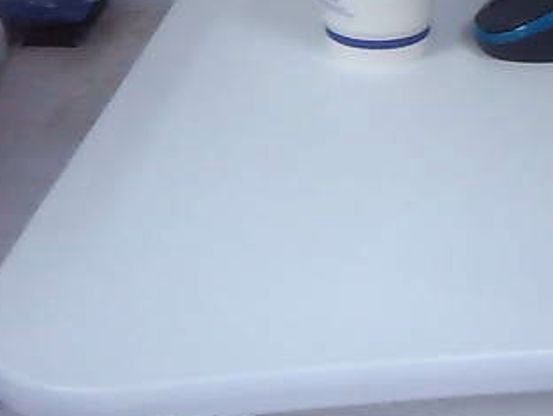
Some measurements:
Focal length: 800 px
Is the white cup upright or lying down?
The white cup is standing upright.

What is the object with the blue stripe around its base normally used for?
It looks like a cup, which is normally used for holding drinks.

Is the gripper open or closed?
No gripper is visible

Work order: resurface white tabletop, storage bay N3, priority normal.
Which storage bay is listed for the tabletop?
Bay N3

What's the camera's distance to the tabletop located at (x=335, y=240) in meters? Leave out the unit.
0.282

